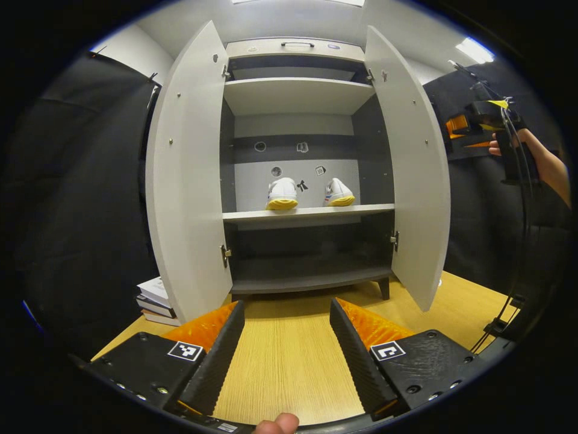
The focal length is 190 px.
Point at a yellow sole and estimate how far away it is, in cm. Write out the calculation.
Position in the image: (279, 204)
Edge pixels: (267, 204), (297, 204)
Size in pixels = 297 - 267 = 30 px
Real size ~ 6.6 cm
Distance from the camera = focal length * real size / size in pixels = 190 * 6.6 / 30 = 41.8 cm
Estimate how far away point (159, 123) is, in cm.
17.5
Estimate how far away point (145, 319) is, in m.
0.410
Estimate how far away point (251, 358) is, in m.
0.312
